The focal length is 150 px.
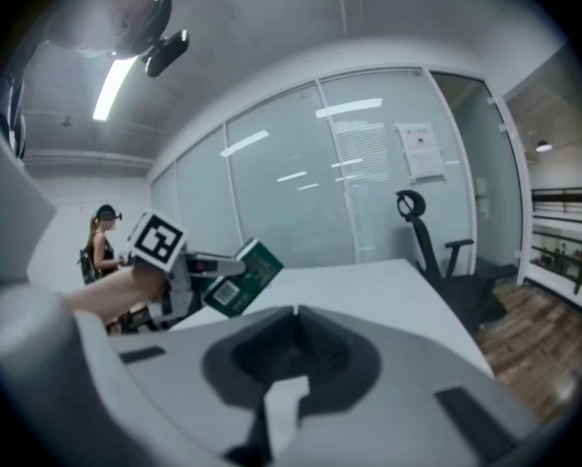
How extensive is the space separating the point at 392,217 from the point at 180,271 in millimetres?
1251

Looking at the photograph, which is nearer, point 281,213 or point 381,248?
point 381,248

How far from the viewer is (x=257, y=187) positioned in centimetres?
136.2

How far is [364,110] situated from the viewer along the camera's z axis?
3.036ft

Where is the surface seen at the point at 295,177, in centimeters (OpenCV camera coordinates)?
(4.1, -48.5, 121.7)

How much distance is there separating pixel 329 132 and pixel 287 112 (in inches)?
19.18

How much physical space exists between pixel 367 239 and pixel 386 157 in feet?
2.213

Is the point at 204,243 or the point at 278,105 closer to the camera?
the point at 278,105

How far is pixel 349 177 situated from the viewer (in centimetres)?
106.3

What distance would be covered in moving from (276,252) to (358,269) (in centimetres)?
80.2

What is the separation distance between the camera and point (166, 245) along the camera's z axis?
0.525 feet

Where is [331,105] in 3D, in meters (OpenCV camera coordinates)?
(0.348, -1.122, 1.012)

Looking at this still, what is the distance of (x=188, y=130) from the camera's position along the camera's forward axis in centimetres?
168.2

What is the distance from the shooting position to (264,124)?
4.115 ft

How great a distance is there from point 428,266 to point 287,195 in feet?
3.743

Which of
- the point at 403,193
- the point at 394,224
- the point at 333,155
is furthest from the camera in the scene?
the point at 333,155

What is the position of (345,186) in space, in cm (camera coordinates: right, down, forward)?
(42.8, -37.4, 108.0)

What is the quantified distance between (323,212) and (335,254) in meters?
0.365

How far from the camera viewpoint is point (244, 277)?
25.9cm

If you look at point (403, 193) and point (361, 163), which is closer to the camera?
point (403, 193)

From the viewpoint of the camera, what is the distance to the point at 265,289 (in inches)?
30.05

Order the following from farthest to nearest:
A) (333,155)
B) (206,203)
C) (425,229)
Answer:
1. (206,203)
2. (333,155)
3. (425,229)

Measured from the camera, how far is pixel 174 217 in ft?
6.416
